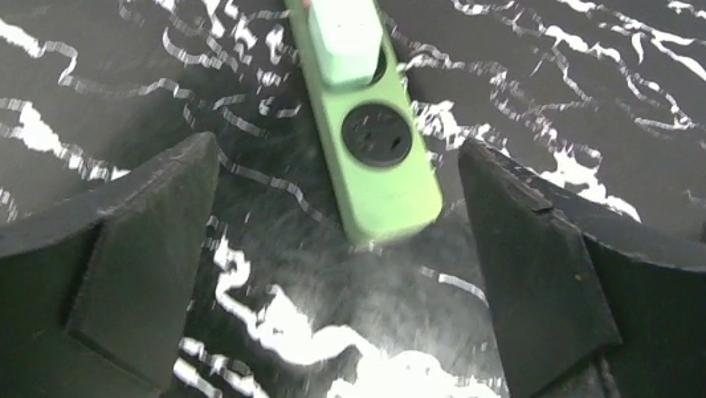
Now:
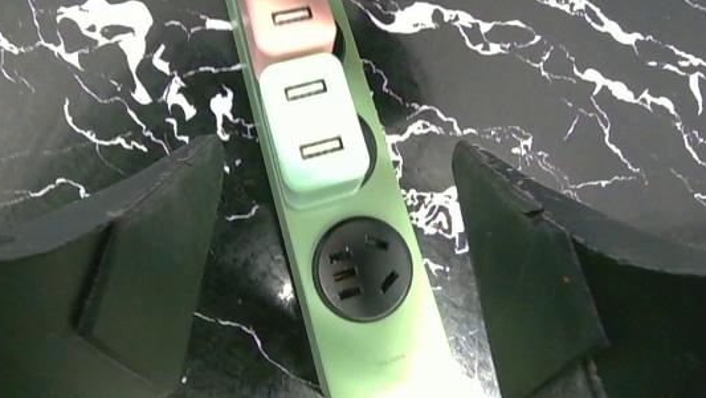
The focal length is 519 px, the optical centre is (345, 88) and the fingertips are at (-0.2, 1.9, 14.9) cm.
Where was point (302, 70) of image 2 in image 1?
out of view
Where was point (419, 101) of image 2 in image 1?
[420, 41]
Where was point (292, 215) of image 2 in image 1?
[326, 100]
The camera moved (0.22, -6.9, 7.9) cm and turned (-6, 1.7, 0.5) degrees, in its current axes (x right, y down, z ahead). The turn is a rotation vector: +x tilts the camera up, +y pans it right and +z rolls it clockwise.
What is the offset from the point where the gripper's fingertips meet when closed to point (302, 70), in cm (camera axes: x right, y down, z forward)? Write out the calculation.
Match in image 1: out of view, so can't triangulate
Estimated depth ≈ 15.6 cm
Right of the camera = (x - centre x) · depth / focal length = (302 - 345) · 15.6 / 519 = -1.3 cm
Down from the camera = (y - centre y) · depth / focal length = (70 - 88) · 15.6 / 519 = -0.5 cm
From the fingertips = (right, down, depth) - fingertips = (-1.3, -0.5, 15.6) - (-0.2, 1.9, 14.9) = (-1.1, -2.4, 0.7) cm
Between the fingers? no
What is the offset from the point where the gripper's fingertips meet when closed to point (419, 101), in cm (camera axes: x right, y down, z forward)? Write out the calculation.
Match in image 1: (420, 41)
Lens distortion: small
Without the rotation = (420, 41) rotated by (6, -1.7, -0.5) degrees = (405, -15)
Shift in y = -15 - 101 = -116 px
Pixels from centre = -15 - 88 = -103 px
Depth = (focal length · move down - pixels from centre · move ahead) / shift = (519 · (-6.9) - (-103) · 7.9) / (-116) = (-3581.1 - (-813.7)) / (-116) = -2767.4 / (-116) = 23.9 cm
Right of the camera = (x - centre x) · depth / focal length = (419 - 345) · 23.9 / 519 = 3.4 cm
Down from the camera = (y - centre y) · depth / focal length = (101 - 88) · 23.9 / 519 = 0.6 cm
From the fingertips = (right, down, depth) - fingertips = (3.4, 0.6, 23.9) - (-0.2, 1.9, 14.9) = (3.6, -1.3, 9.0) cm
Between the fingers? no
